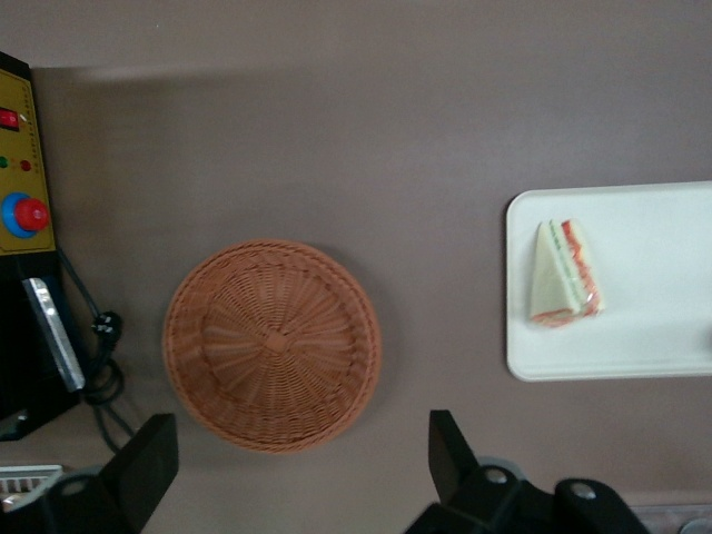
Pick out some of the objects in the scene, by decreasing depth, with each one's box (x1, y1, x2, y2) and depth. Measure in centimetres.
round wicker basket: [164, 240, 382, 453], 61.8 cm
white rectangular tray: [506, 182, 712, 380], 58.8 cm
sandwich wedge: [530, 219, 604, 327], 58.2 cm
yellow black control box: [0, 66, 56, 257], 54.1 cm

